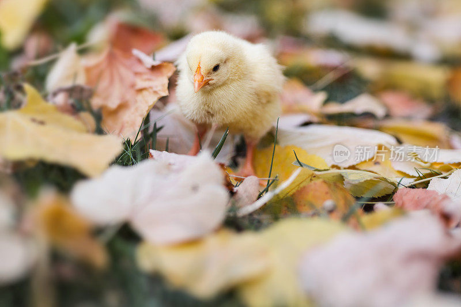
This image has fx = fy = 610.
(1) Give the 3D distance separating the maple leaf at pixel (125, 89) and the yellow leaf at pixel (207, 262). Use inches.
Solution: 7.5
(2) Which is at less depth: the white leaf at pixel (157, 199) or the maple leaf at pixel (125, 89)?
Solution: white leaf
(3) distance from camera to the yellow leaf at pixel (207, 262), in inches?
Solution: 10.9
